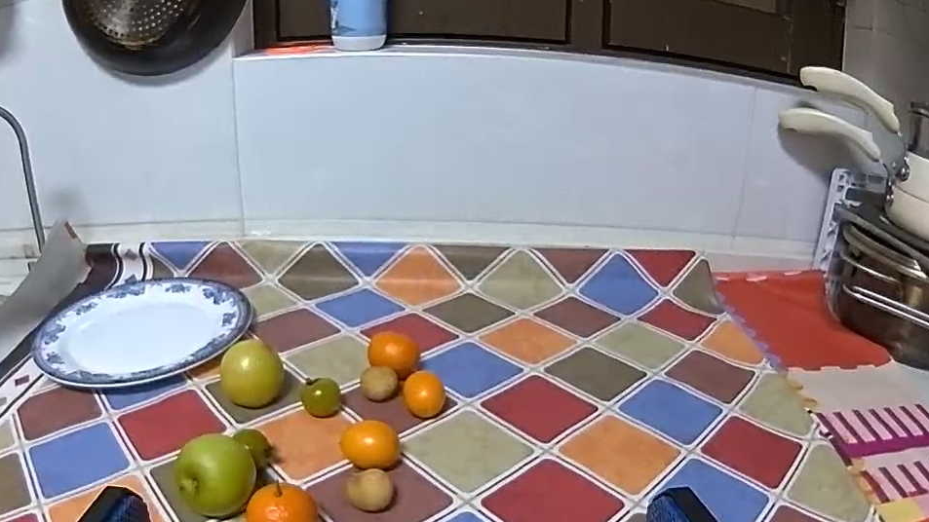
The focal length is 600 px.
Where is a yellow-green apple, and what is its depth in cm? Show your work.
Location: (252, 373)
Endpoints: (235, 343), (266, 406)
Size in pixels = sqrt((266 - 235)^2 + (406 - 343)^2) = 70 px
True size: about 5.2 cm
Distance = focal length * true size / size in pixels = 600 * 5.2 / 70 = 44.6 cm
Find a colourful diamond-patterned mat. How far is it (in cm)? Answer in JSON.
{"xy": [535, 470], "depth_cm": 38.2}
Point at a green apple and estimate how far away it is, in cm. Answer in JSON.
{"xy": [215, 475], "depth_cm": 32.4}
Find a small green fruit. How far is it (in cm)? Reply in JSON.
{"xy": [321, 397], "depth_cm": 42.9}
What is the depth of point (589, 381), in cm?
47.7
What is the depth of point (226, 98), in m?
0.609
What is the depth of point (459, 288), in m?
0.636
